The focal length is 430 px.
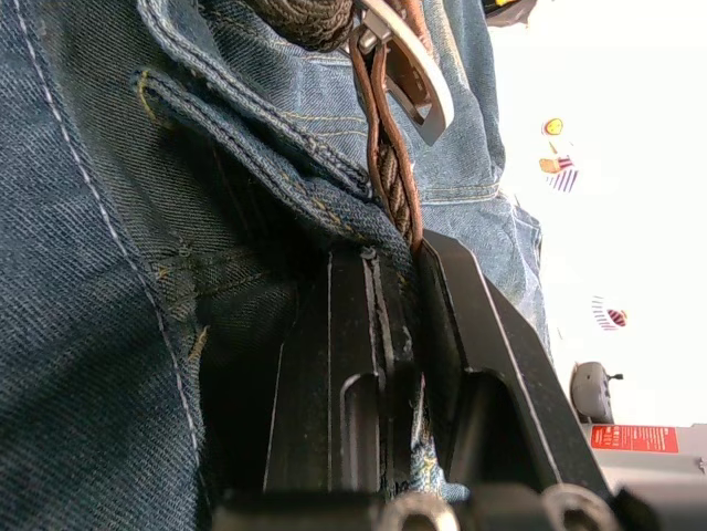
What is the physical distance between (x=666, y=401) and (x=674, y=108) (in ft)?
1.187

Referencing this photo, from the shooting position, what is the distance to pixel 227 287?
9.9cm

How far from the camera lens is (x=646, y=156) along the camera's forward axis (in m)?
0.491

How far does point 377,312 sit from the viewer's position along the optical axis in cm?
6.9

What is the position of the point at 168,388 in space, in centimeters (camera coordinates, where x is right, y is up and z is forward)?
(-3.3, -2.3, 7.8)

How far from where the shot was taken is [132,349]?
0.257 ft

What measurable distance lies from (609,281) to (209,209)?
0.571 meters

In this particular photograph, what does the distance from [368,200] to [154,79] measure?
0.169 feet

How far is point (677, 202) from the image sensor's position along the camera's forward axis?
492 mm

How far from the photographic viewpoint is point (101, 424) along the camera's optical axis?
2.86 inches

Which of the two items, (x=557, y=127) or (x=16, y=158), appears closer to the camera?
(x=16, y=158)

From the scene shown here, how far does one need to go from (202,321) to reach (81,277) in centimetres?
2.4

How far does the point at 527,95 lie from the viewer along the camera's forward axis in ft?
1.698

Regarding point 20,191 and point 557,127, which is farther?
point 557,127

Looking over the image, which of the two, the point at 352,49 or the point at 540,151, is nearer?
the point at 352,49

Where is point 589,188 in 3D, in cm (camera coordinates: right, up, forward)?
(28.6, 8.7, 52.2)

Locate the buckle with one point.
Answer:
(415, 79)

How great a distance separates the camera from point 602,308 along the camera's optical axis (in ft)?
1.823
